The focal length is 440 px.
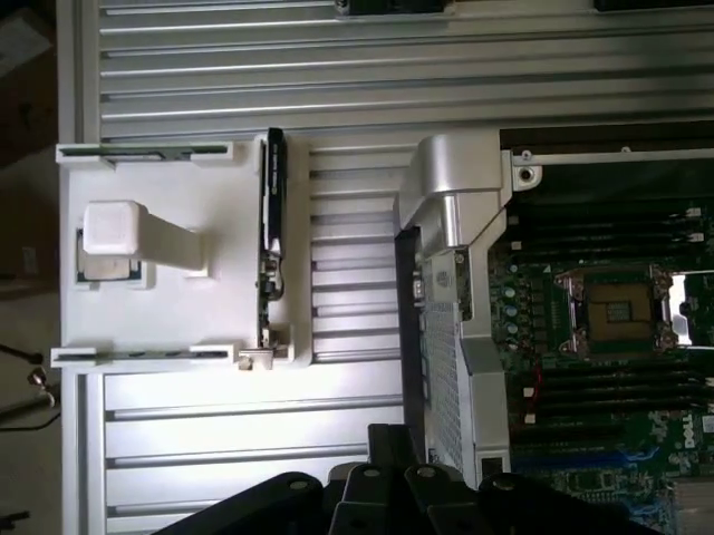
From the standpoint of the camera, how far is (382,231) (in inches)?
15.13

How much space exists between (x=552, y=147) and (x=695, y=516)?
337 mm

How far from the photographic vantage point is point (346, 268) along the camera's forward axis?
1.255 feet

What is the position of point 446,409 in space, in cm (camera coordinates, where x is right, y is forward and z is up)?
(5.4, 26.1, -8.2)

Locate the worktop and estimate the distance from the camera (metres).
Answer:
(278,67), 0.393 metres

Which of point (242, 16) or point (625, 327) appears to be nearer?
point (625, 327)

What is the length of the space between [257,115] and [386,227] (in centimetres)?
15.3

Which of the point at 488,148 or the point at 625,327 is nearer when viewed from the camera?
the point at 488,148

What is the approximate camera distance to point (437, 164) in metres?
0.217

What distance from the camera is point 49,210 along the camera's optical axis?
114.4 centimetres

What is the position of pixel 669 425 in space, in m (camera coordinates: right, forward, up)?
(0.259, 0.358, -0.126)

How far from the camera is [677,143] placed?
0.216m

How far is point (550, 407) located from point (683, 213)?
0.642 ft

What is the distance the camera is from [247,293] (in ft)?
1.219

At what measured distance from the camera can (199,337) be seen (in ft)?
1.211

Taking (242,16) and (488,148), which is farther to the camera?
(242,16)

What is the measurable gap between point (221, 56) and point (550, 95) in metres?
0.299

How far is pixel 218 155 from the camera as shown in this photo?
357 millimetres
